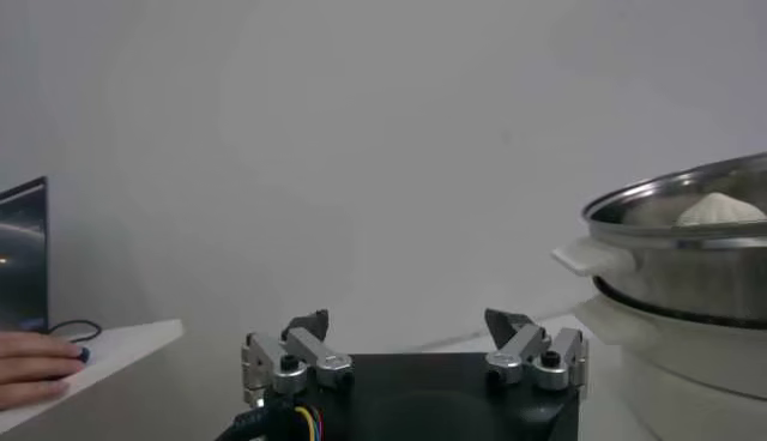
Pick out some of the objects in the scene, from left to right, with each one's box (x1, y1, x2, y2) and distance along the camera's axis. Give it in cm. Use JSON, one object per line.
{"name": "black computer monitor", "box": [0, 177, 48, 332], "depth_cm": 61.7}
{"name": "white electric steamer pot", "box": [552, 153, 767, 441], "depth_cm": 28.7}
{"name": "white steamed bun", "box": [676, 193, 767, 226], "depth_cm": 39.9}

